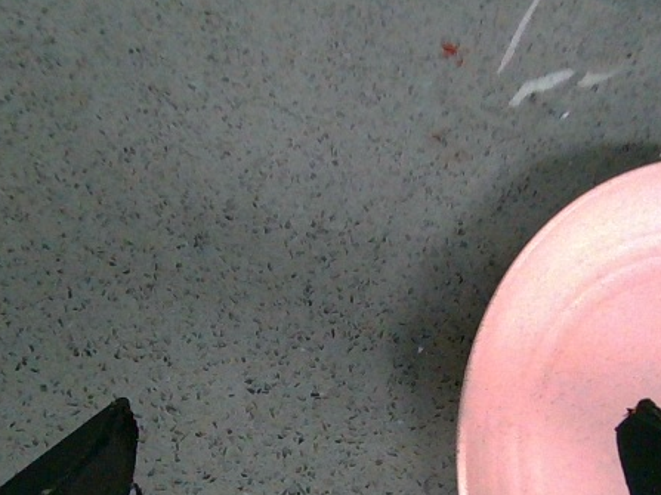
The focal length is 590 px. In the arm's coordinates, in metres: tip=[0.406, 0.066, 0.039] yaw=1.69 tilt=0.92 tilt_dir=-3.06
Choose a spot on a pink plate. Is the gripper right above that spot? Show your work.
Pink plate: at (654, 293)
Spot straight below the gripper: (327, 483)
Gap right in the picture ≈ 0.128 m
Gap up in the picture ≈ 0.073 m
Picture right, in the arm's axes = (cos(yaw), sin(yaw)) = (cos(1.69), sin(1.69)) = (-0.119, 0.993)
Picture up, in the arm's axes = (-sin(yaw), cos(yaw)) = (-0.993, -0.119)
Move = gap right * picture right + gap up * picture up = 0.128 * (-0.119, 0.993) + 0.073 * (-0.993, -0.119) = (-0.088, 0.118) m
Target = tip + move = (0.406, 0.066) + (-0.088, 0.118) = (0.318, 0.184) m
Distance to move = sqrt((-0.088)^2 + 0.118^2) = 0.147 m
Lined up (within 0.02 m)? 0.147 >= 0.02, so no
